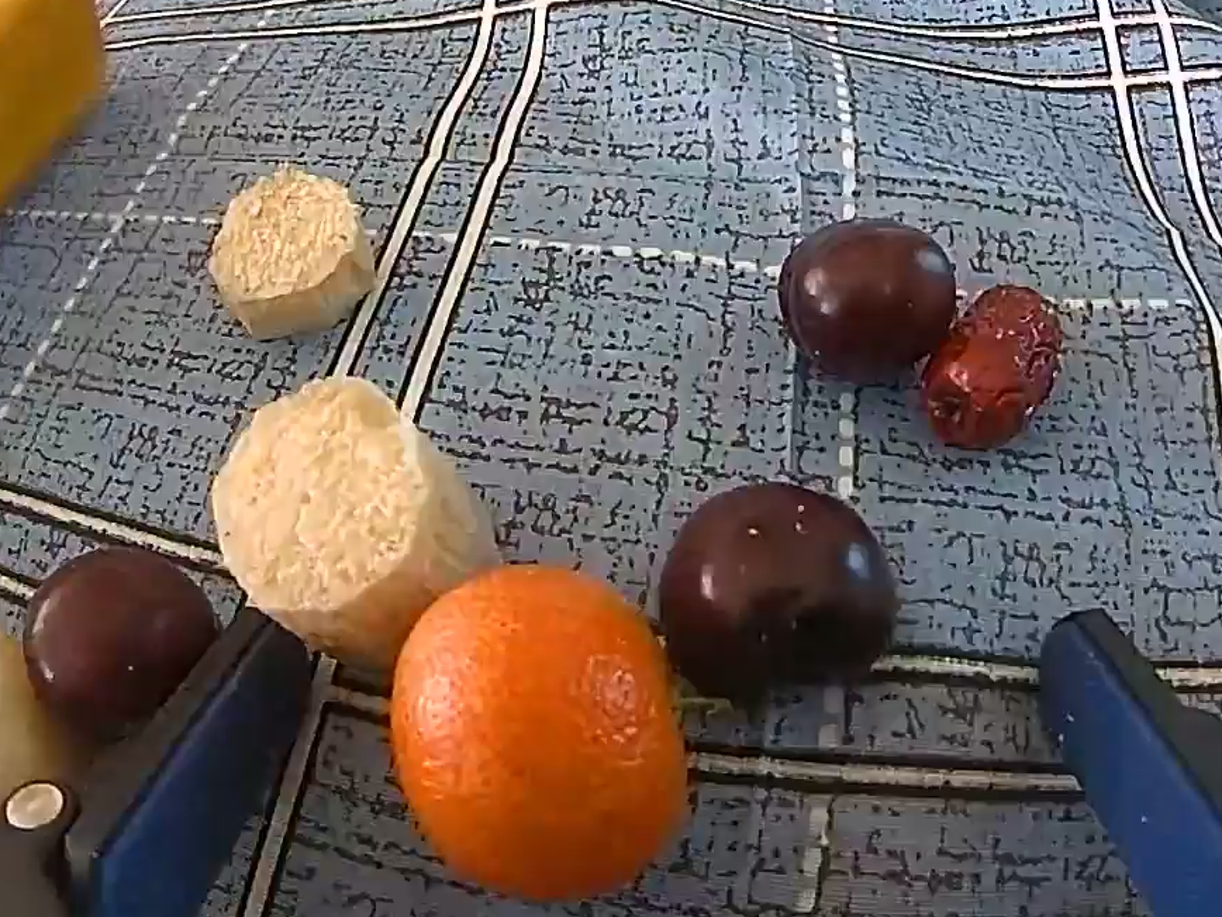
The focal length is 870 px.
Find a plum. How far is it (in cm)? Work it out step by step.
Pixel: (777, 590)
Opposite edges: (743, 484), (798, 685)
Size in the image = sqrt((798 - 743)^2 + (685 - 484)^2) = 208 px
True size ≈ 2.6 cm
Distance from the camera = focal length * true size / size in the image = 870 * 2.6 / 208 = 10.9 cm
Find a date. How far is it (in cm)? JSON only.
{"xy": [990, 365], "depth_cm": 12.2}
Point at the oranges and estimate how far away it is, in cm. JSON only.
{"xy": [539, 733], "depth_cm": 7.4}
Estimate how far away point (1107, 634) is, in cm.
9.6
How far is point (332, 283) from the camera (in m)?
0.14
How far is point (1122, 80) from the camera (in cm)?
18.2
